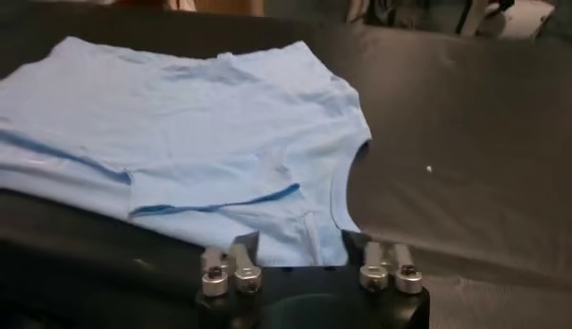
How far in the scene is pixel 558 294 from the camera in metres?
0.26

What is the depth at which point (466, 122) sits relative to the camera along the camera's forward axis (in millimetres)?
425

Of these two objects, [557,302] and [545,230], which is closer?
[557,302]

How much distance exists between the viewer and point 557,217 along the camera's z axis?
1.039 feet

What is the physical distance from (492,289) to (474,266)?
23 mm

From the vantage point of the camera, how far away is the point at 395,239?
0.978 ft

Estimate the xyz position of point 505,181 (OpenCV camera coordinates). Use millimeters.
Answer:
(262, 14, 351)

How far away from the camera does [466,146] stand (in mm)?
391

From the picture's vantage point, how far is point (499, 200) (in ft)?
1.09

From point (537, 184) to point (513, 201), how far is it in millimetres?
47

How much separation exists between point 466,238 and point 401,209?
69 millimetres

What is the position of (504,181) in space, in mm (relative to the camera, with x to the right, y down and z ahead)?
(261, 14, 351)

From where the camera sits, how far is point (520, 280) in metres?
0.27

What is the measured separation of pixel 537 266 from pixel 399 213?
0.442ft

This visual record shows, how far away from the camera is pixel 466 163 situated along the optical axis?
37.1 centimetres

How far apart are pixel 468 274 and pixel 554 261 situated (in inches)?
3.60

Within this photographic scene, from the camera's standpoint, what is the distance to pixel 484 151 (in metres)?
0.38

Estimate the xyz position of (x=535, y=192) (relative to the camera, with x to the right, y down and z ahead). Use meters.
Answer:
(0.288, 0.027, 0.338)

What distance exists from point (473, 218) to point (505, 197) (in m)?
0.06
